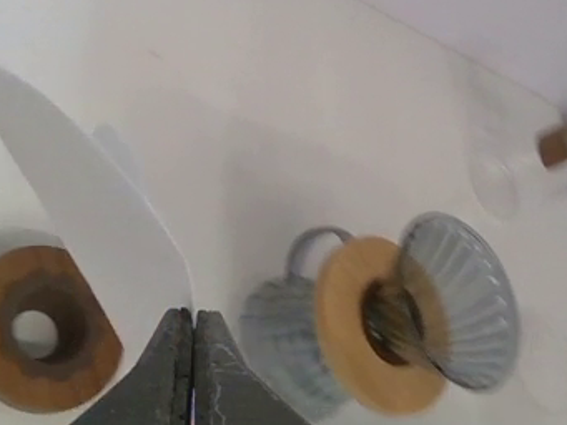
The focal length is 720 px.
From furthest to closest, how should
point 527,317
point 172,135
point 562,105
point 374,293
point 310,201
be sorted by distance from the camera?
point 562,105
point 527,317
point 310,201
point 172,135
point 374,293

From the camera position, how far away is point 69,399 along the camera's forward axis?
1.299ft

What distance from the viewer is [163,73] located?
22.56 inches

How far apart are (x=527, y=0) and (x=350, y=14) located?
0.677ft

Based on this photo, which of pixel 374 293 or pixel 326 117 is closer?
pixel 374 293

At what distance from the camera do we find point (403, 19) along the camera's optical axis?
84.1 centimetres

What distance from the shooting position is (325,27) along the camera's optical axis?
74.4 cm

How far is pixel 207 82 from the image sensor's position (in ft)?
1.977

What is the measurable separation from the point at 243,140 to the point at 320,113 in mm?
110

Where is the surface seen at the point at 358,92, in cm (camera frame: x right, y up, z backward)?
(7.2, 12.2, -74.1)

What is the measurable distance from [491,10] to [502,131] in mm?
150

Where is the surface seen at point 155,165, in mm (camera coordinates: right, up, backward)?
(-98, 36, -533)

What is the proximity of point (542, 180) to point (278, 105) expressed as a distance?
317mm

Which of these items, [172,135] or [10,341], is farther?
[172,135]

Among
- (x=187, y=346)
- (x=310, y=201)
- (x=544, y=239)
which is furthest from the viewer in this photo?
(x=544, y=239)

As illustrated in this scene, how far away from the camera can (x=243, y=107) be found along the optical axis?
0.621 m

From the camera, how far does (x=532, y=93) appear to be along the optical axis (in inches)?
39.61

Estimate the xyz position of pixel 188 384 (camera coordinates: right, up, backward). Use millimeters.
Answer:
(-14, -25, -101)

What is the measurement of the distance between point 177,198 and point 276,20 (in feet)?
0.805

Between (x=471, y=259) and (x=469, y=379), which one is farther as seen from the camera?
(x=471, y=259)

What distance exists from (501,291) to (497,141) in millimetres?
452

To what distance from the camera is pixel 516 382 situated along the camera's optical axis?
74.0 cm

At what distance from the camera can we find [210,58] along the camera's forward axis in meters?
0.615
